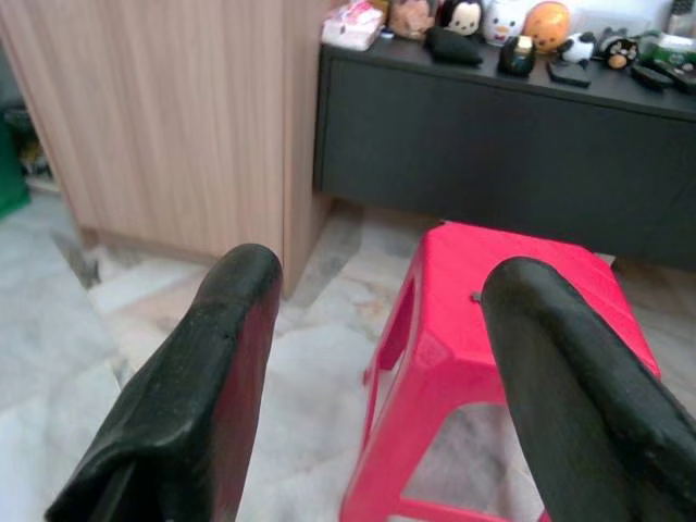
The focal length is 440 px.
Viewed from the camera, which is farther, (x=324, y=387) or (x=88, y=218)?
(x=88, y=218)

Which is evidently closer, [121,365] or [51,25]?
[51,25]

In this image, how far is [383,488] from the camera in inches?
24.75

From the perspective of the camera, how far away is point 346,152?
1.02m

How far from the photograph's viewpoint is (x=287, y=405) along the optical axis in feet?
2.94

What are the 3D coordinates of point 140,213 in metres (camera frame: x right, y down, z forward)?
(-0.498, -0.104, 1.041)

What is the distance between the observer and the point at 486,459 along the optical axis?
85.3 cm

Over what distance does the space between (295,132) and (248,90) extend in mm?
114

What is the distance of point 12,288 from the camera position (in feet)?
3.41

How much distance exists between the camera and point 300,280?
3.886 feet

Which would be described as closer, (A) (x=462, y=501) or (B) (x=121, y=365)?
(A) (x=462, y=501)

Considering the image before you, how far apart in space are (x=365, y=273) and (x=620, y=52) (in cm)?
81.1

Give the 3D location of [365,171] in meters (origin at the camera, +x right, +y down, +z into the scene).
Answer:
(0.032, -0.204, 1.044)

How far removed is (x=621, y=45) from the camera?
1032 millimetres

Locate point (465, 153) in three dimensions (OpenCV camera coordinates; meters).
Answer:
(0.248, -0.228, 0.968)

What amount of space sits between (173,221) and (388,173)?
1.691ft

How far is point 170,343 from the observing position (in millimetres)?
65

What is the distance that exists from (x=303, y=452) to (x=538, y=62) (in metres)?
0.97

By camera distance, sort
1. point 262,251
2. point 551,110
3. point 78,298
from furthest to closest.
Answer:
point 78,298 → point 551,110 → point 262,251

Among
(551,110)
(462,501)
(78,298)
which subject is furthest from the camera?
(78,298)

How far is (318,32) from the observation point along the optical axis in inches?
34.00

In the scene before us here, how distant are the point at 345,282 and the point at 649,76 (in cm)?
83.7

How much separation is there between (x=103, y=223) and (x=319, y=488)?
2.631ft
